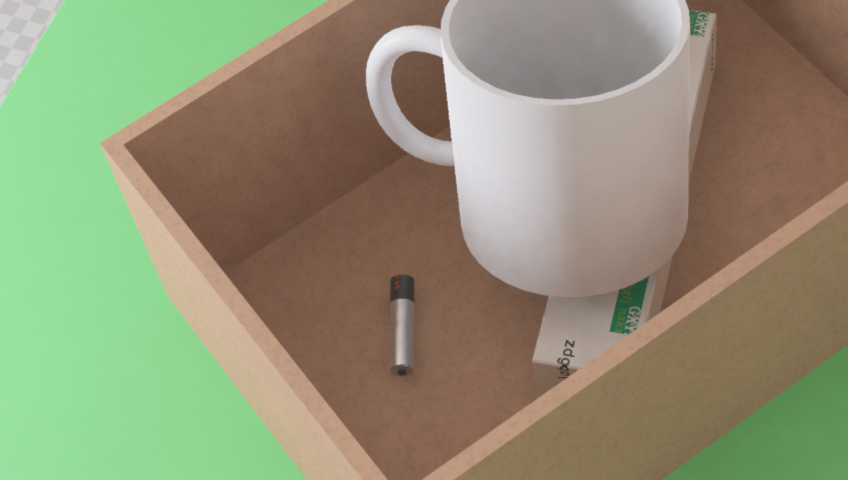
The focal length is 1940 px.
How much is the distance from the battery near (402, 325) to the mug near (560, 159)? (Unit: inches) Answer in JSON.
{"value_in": 5.5}
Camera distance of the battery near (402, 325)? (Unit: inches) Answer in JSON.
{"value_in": 32.0}
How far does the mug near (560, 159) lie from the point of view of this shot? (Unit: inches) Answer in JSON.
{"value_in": 27.7}
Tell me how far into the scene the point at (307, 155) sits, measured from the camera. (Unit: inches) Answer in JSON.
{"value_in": 32.5}
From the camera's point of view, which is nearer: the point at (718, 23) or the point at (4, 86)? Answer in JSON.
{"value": "point at (718, 23)"}
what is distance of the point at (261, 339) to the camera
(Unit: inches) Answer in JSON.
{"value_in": 27.3}
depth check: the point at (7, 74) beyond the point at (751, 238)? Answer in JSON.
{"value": true}
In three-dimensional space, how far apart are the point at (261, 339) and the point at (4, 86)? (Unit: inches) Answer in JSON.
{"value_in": 42.8}
